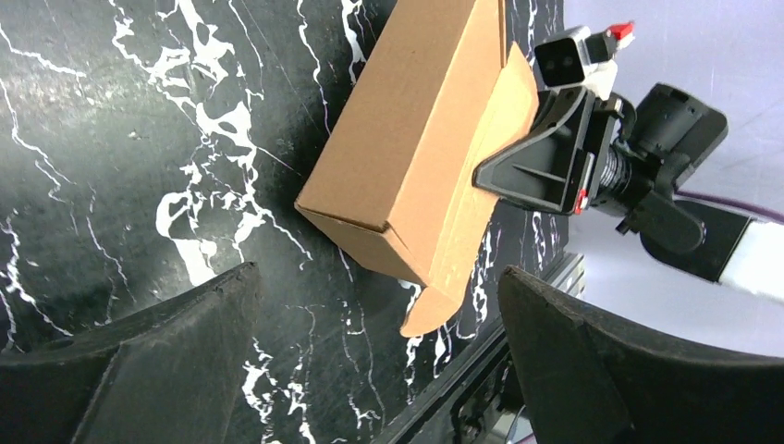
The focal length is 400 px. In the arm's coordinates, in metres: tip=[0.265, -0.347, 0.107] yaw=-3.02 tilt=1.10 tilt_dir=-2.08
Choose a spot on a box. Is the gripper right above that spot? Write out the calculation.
Box: at (445, 57)
Spot straight below the gripper: (248, 250)
Offset right in the image ≈ 0.072 m
Offset up in the image ≈ 0.101 m
Image right, in the arm's axes = (cos(yaw), sin(yaw)) = (cos(-3.02), sin(-3.02)) = (-0.993, -0.121)
Image up, in the arm's axes = (-sin(yaw), cos(yaw)) = (0.121, -0.993)
Move = offset right × image right + offset up × image up = 0.072 × (-0.993, -0.121) + 0.101 × (0.121, -0.993) = (-0.059, -0.109) m
Target = tip + move = (0.265, -0.347) + (-0.059, -0.109) = (0.206, -0.456) m
Distance to move = √((-0.059)² + (-0.109)²) = 0.124 m
Lined up (within 0.02 m)? 0.124 ≥ 0.02, so no
